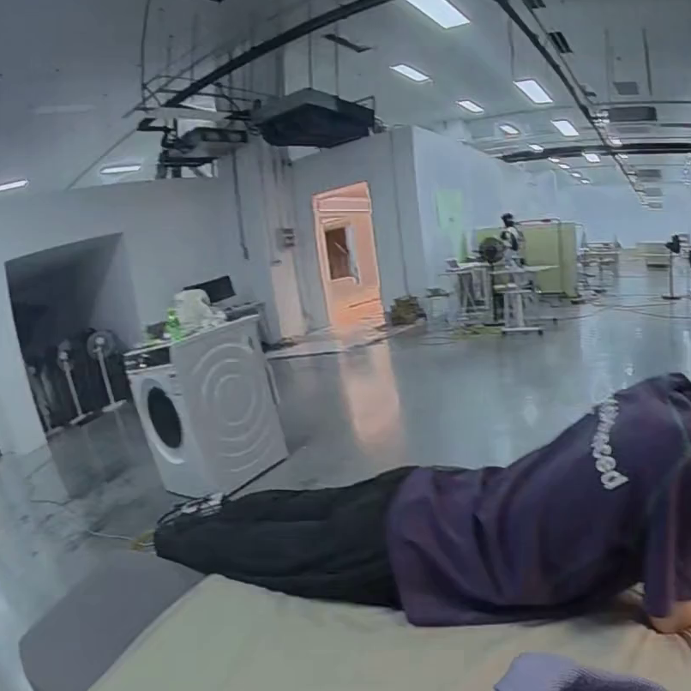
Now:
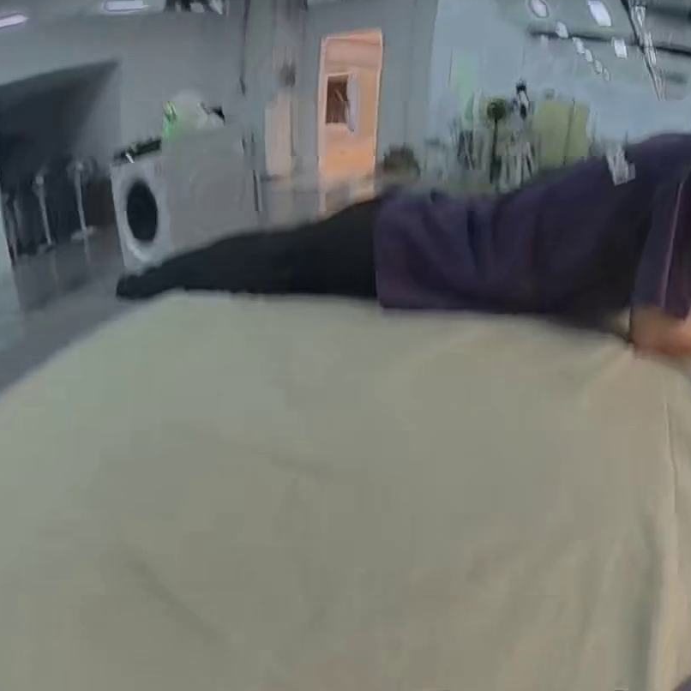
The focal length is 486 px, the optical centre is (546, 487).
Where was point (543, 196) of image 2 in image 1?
[543, 498]
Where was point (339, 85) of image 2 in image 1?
[336, 235]
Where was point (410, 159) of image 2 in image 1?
[415, 309]
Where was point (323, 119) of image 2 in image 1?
[327, 276]
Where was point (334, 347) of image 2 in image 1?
[376, 689]
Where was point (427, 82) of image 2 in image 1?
[420, 230]
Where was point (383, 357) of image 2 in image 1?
out of view
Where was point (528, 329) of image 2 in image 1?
[549, 636]
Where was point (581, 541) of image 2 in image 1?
out of view
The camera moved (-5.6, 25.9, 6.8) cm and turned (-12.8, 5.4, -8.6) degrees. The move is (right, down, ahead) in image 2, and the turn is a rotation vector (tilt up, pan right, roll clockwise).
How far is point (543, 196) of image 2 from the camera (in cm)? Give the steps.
Match in image 1: (543, 498)
Lens distortion: too large to triangulate
Depth by eye ~ 57.7 cm
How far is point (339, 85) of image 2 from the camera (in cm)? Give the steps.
Match in image 1: (336, 235)
Lens distortion: too large to triangulate
Depth by eye ~ 481.1 cm
